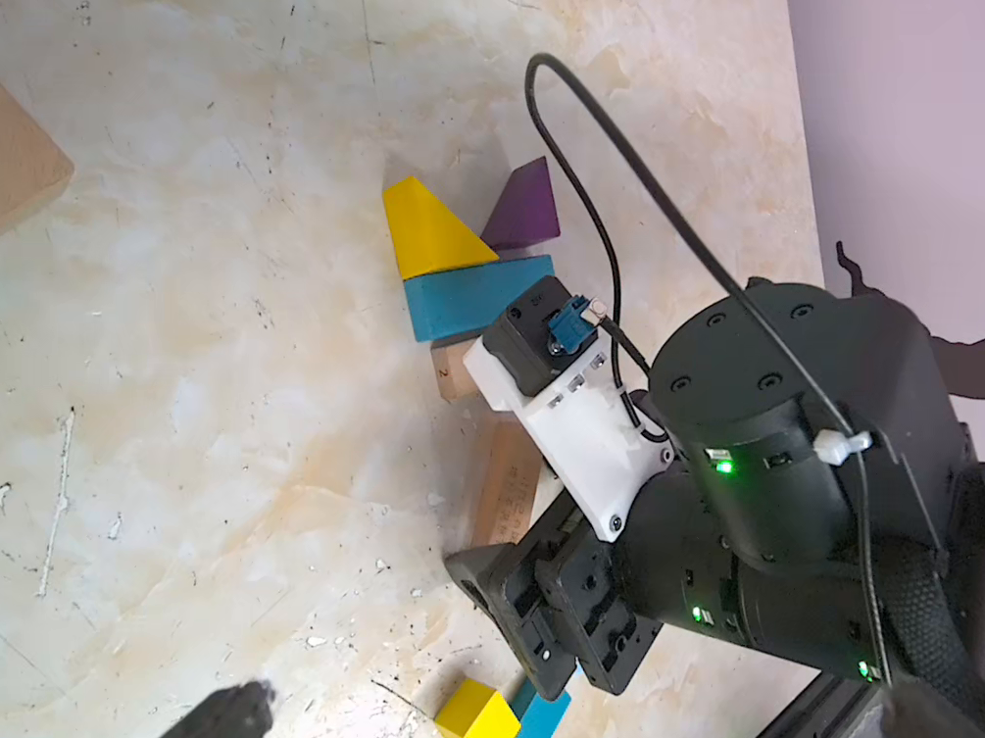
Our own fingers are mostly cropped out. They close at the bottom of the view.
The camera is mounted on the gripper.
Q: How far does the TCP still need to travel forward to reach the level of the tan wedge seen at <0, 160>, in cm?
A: 13.9 cm
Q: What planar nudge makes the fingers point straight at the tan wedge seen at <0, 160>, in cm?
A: 17.0 cm to the left / 4.8 cm up
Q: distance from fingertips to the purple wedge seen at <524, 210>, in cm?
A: 28.1 cm
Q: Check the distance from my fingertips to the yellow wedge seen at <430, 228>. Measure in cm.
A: 24.1 cm
